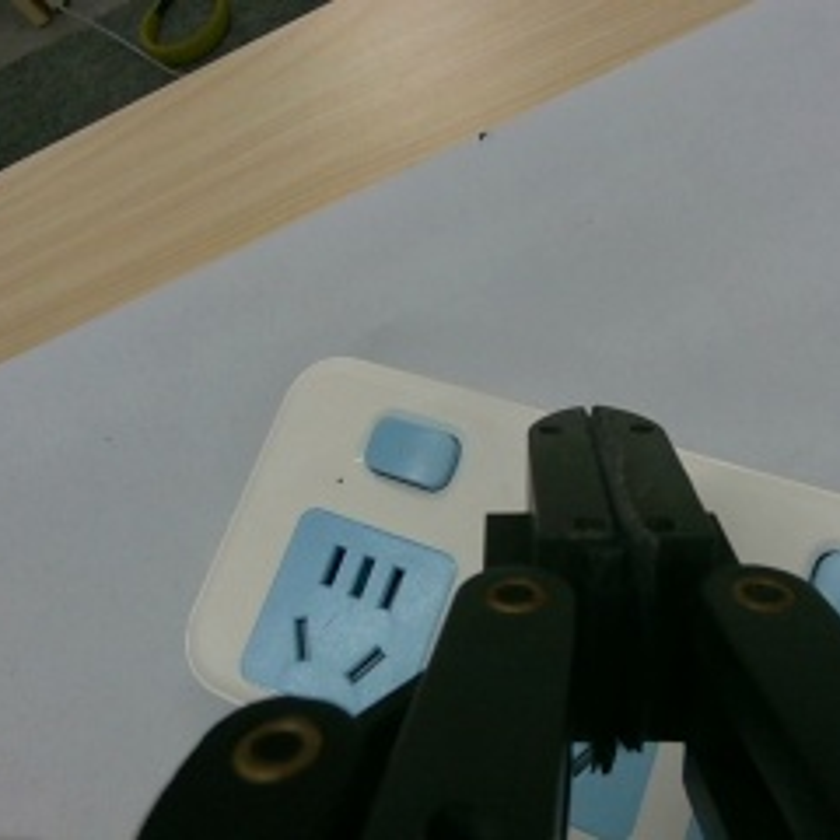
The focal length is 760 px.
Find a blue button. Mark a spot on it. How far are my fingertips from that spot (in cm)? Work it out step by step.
Where the fingertips would meet: pixel (593, 471), depth ≈ 11.4 cm
Blue button: pixel (411, 453), depth ≈ 14.4 cm
Ahead = object depth - fingertip depth = 14.4 - 11.4 = 3.0 cm
Right of the fingertips ≈ -3.2 cm
Down from the fingertips ≈ -0.1 cm
Straight-line distance = √(ahead² + right² + down²) = √(3.0² + (-3.2)² + (-0.1)²) = 4.4 cm
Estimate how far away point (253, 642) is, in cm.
14.1
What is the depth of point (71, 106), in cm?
120.9
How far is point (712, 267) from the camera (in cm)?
17.9
